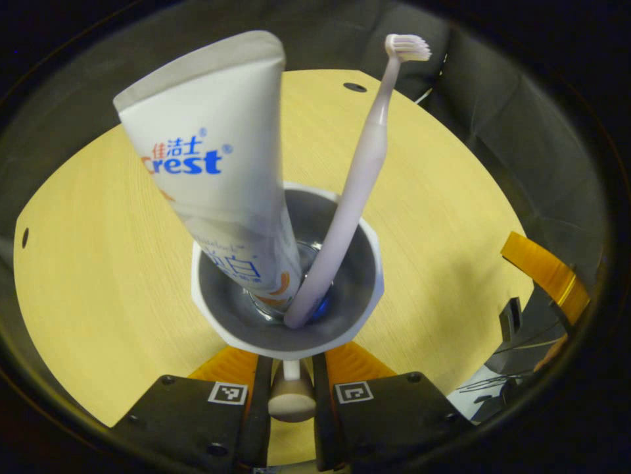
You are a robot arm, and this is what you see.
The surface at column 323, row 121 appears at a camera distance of thirty centimetres.
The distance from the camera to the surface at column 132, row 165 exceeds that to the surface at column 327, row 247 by thirteen centimetres.
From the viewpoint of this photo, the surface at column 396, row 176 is twenty-seven centimetres away.
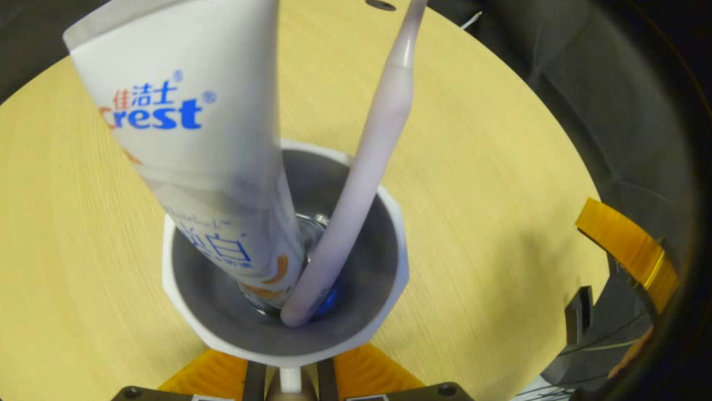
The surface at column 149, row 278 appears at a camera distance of fifteen centimetres.
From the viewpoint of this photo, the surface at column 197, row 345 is fourteen centimetres away.
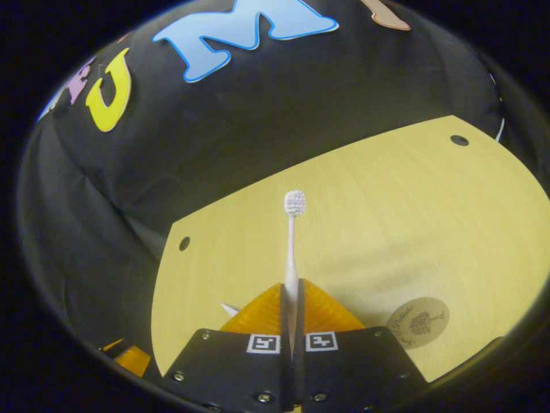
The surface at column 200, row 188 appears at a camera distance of fifty-eight centimetres.
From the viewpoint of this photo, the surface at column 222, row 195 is sixty-two centimetres away.
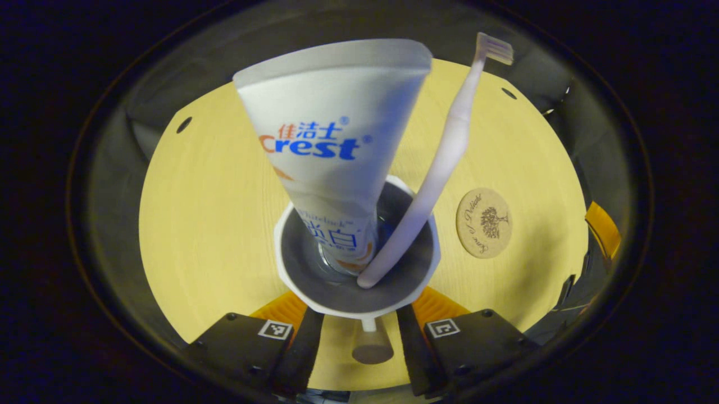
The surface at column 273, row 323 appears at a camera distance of seven centimetres.
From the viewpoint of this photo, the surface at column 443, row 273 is eighteen centimetres away.
